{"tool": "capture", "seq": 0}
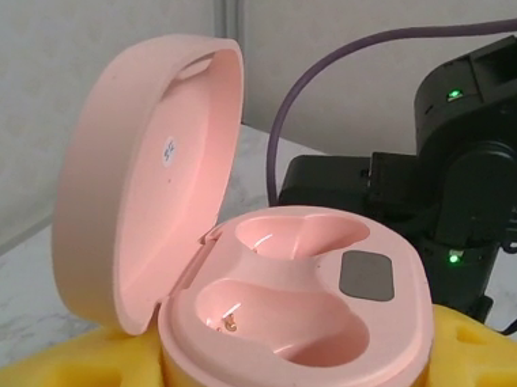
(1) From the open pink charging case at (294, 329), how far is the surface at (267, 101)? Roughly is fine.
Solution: 84cm
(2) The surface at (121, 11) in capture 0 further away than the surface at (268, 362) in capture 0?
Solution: yes
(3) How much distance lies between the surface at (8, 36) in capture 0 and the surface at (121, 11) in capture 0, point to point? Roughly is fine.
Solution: 16cm
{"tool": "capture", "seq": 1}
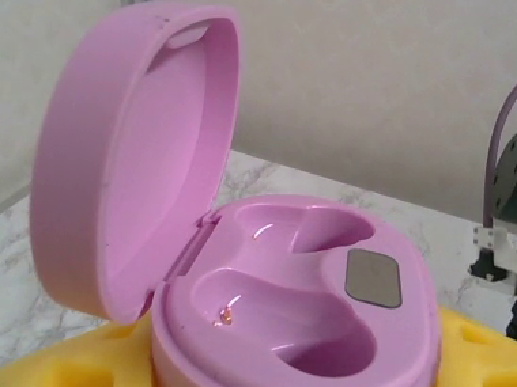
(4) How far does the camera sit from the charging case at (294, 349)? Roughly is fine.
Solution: 8cm
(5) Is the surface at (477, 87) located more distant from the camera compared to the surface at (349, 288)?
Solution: yes
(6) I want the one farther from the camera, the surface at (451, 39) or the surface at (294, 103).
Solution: the surface at (294, 103)
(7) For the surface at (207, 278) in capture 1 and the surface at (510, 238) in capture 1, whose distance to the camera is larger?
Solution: the surface at (510, 238) in capture 1
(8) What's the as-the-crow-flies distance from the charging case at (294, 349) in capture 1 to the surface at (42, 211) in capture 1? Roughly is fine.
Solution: 4cm
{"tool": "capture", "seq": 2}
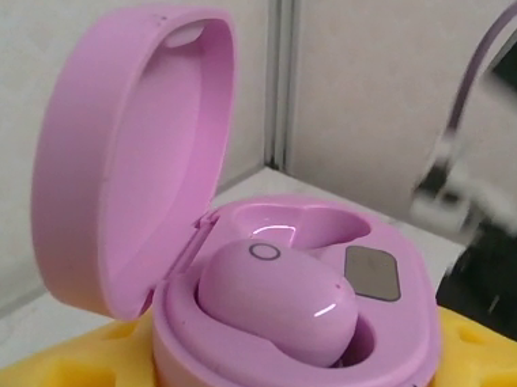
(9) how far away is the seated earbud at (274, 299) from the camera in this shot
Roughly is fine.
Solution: 7cm
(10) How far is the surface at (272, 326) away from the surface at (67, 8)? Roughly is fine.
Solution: 53cm
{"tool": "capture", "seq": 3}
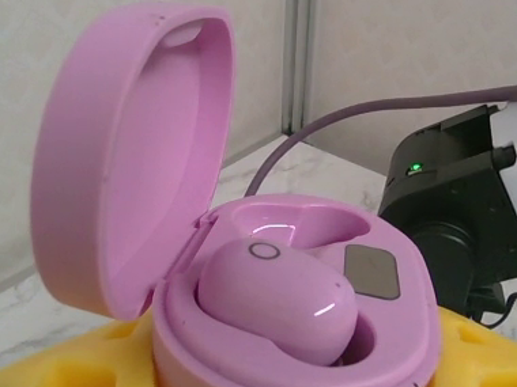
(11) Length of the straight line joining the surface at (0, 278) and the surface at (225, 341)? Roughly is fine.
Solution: 59cm
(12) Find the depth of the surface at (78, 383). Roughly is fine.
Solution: 7cm
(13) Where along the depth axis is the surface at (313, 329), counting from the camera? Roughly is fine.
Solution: 7cm
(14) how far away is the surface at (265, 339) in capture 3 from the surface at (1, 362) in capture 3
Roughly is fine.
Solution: 50cm
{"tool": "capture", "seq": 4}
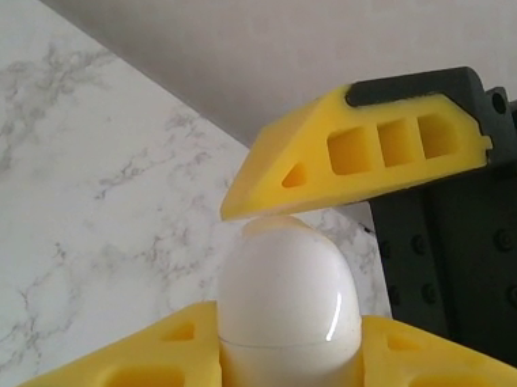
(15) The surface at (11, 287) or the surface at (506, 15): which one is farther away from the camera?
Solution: the surface at (506, 15)
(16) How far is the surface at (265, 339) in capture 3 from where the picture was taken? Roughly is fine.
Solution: 7cm
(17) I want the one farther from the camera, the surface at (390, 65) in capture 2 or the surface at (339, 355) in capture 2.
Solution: the surface at (390, 65) in capture 2
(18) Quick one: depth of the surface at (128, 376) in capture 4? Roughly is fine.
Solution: 7cm
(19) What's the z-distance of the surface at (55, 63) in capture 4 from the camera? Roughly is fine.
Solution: 60cm
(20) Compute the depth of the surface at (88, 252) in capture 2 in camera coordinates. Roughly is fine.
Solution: 7cm
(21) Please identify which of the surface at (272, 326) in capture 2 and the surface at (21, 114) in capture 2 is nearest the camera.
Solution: the surface at (272, 326) in capture 2
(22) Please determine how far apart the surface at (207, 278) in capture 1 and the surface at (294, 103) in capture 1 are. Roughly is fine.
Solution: 71cm
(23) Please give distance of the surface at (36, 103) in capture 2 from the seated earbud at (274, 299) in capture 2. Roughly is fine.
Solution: 53cm
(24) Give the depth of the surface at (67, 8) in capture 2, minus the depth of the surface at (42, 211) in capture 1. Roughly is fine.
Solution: 46cm
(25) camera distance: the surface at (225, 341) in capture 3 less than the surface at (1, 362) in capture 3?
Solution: yes
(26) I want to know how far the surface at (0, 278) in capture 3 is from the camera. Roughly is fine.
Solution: 59cm
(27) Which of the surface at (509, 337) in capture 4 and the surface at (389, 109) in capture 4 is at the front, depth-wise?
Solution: the surface at (389, 109) in capture 4
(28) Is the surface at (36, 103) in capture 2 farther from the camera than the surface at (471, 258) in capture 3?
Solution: yes
